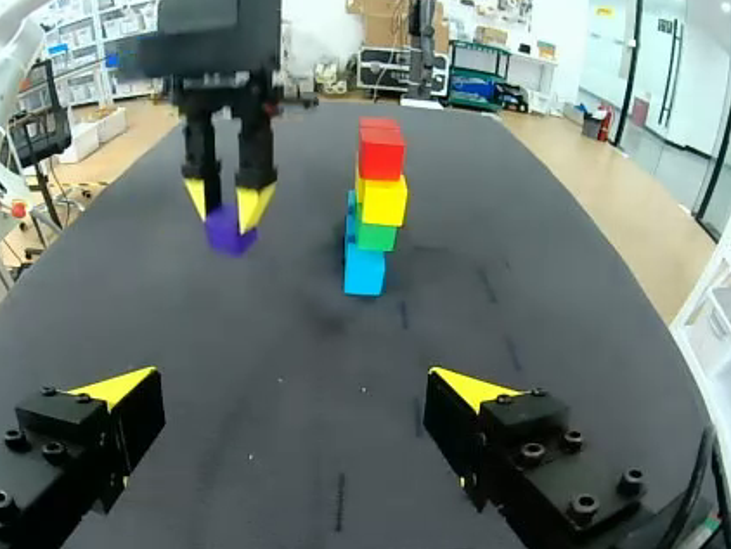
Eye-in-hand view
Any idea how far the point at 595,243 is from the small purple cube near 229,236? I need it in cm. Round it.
42 cm.

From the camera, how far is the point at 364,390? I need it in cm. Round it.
23 cm.

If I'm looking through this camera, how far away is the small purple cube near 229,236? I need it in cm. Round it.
27 cm.

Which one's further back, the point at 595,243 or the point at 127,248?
The point at 595,243.

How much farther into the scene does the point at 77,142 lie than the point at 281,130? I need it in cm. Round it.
155 cm.

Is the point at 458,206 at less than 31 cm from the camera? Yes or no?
No.

